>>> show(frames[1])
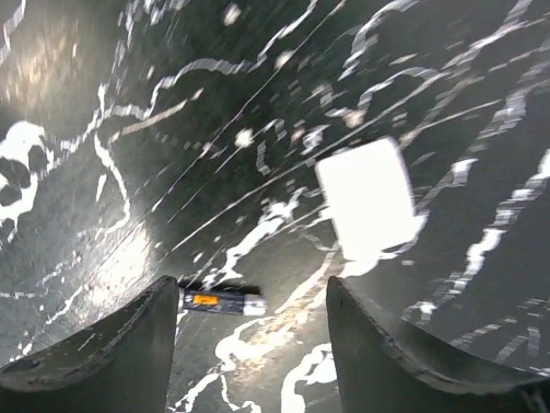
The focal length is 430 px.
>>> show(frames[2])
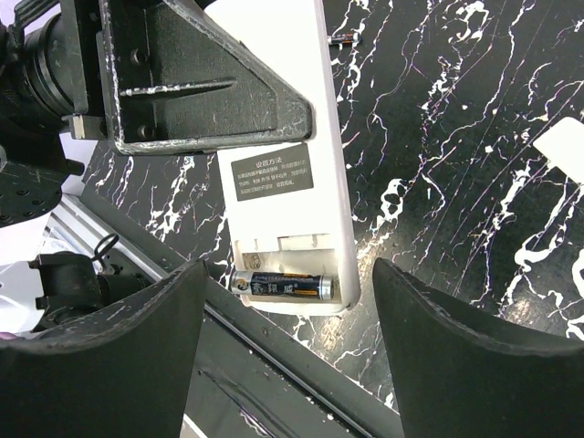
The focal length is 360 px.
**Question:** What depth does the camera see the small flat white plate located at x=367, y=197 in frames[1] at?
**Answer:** Approximately 19.7 centimeters.

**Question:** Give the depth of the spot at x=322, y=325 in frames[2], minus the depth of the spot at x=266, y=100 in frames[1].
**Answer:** 19.5 centimeters.

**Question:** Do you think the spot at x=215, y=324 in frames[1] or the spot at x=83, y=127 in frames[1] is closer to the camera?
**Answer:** The spot at x=83, y=127 in frames[1].

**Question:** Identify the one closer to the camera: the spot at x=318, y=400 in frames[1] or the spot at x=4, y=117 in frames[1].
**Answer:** The spot at x=4, y=117 in frames[1].

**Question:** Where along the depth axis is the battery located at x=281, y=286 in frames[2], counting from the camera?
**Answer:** Approximately 14.4 centimeters.

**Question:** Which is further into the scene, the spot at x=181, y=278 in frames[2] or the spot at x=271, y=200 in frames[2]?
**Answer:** The spot at x=271, y=200 in frames[2].

